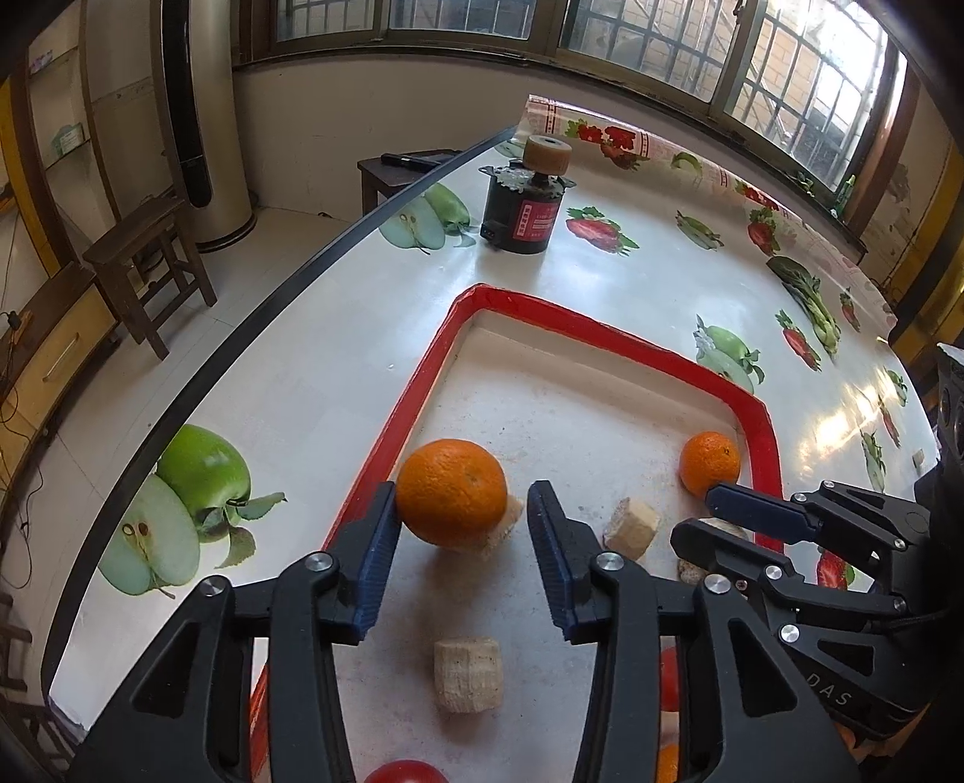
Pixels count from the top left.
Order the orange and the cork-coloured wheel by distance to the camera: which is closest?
The orange.
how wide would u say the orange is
Approx. 35 mm.
